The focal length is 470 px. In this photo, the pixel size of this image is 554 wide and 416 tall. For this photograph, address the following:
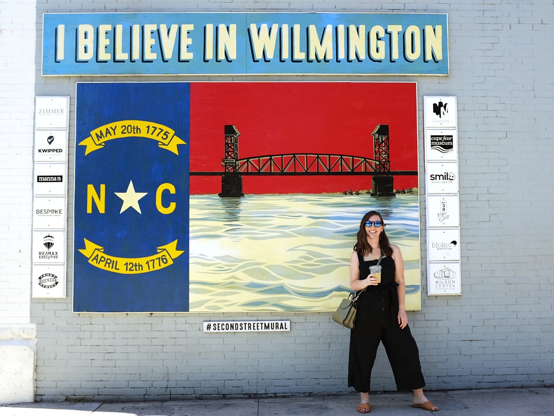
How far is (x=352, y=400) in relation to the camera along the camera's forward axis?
5.46 metres

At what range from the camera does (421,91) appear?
5.96 metres

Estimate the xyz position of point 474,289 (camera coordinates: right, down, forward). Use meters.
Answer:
(2.44, 1.00, 5.80)

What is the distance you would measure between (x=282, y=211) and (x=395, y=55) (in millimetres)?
2419

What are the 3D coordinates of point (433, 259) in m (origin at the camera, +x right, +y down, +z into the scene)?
(1.93, 0.63, 5.79)

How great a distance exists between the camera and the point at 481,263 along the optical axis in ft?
19.1

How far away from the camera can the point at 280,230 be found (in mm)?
5798

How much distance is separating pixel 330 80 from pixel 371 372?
3.56 metres

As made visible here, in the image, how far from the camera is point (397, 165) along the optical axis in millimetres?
5879

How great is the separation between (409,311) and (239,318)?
2.07m

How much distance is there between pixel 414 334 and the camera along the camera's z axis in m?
5.75

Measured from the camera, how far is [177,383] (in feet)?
18.8

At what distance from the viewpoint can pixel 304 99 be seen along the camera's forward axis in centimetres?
592

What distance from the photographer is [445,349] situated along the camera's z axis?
5.75 metres

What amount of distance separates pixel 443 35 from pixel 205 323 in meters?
4.64

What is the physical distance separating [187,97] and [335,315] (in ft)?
10.5

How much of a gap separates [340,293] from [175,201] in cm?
231

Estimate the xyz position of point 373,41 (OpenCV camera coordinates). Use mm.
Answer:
(1215, -2089, 5911)
